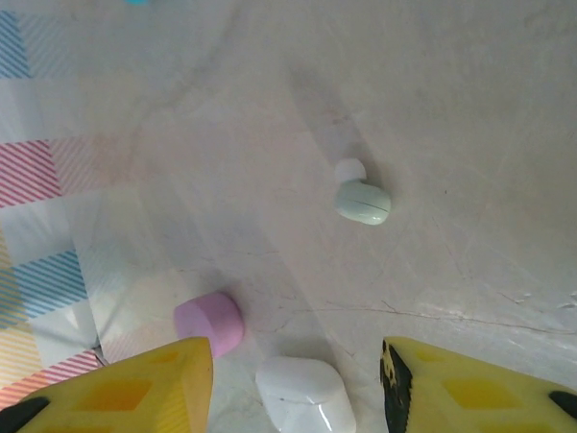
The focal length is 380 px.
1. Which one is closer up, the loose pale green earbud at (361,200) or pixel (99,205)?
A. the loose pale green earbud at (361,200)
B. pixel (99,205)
A
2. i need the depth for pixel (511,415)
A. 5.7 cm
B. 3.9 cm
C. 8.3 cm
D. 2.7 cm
A
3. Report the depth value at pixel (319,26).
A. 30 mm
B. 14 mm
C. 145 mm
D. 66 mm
C
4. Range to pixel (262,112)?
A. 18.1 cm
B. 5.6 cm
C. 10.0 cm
A
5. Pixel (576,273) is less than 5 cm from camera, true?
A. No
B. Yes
A
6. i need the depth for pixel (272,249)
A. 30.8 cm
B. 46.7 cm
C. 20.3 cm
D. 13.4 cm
C
